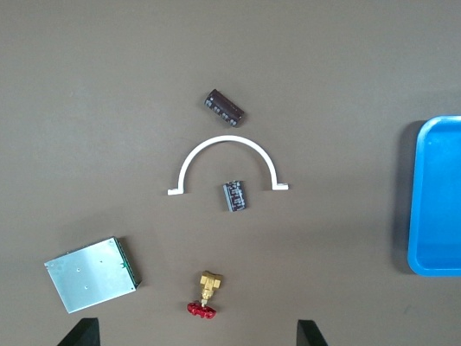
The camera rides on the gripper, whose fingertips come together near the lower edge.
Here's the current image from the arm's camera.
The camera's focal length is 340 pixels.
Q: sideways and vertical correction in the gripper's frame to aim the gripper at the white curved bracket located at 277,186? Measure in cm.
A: To line the gripper up with the white curved bracket located at 277,186 in its own frame, it should move 10.4 centimetres to the right and 6.9 centimetres up.
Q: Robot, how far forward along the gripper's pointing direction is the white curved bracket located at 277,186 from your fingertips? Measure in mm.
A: Estimated 391 millimetres.
